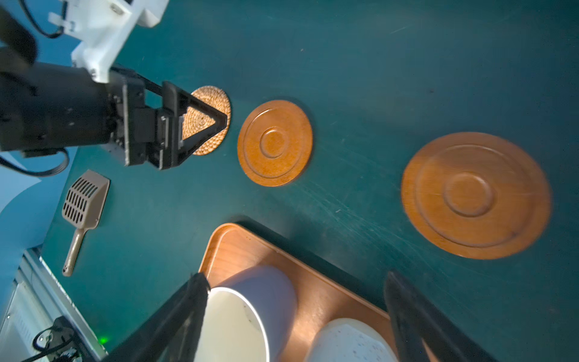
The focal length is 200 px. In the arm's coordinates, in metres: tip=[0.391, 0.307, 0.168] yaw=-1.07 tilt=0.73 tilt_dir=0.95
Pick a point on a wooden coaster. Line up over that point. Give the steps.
Wooden coaster: pixel (477, 190)
Going straight down, the gripper lands at: (336, 236)
Gap right in the picture ≈ 0.133 m
Gap up in the picture ≈ 0.045 m
Picture right, in the arm's axes = (cos(yaw), sin(yaw)) = (cos(-1.07), sin(-1.07)) = (0.480, -0.877)
Picture up, in the arm's axes = (-sin(yaw), cos(yaw)) = (0.877, 0.480)
Move = gap right · picture right + gap up · picture up = 0.133 · (0.480, -0.877) + 0.045 · (0.877, 0.480) = (0.103, -0.095) m
Goal = tip + move = (0.391, 0.307) + (0.103, -0.095) = (0.494, 0.212) m
Length of the move = √(0.103² + (-0.095)²) = 0.140 m
Lined up to begin with (within 0.02 m)? 0.140 ≥ 0.02, so no
